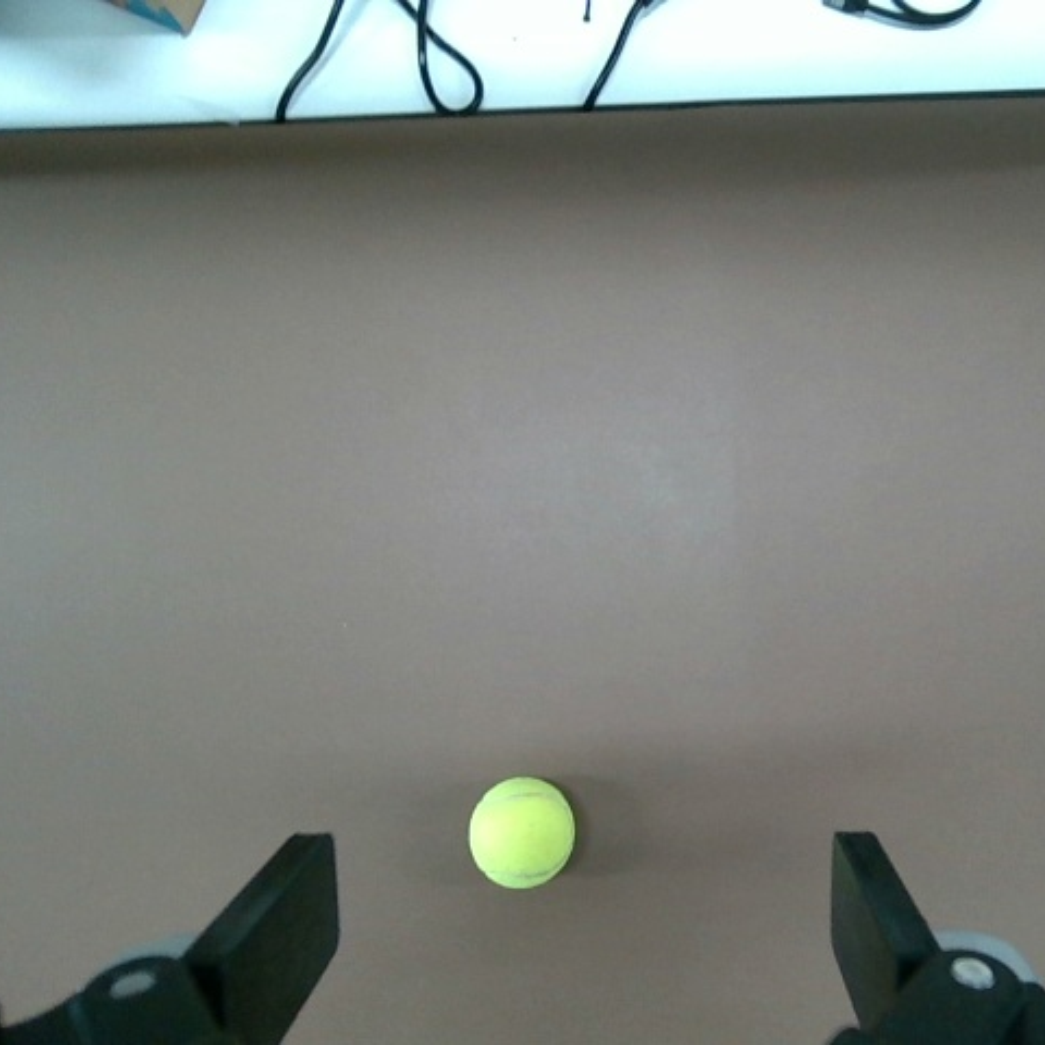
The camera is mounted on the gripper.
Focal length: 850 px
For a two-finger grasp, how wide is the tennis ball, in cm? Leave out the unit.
6.3
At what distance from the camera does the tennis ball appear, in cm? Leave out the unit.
50.8
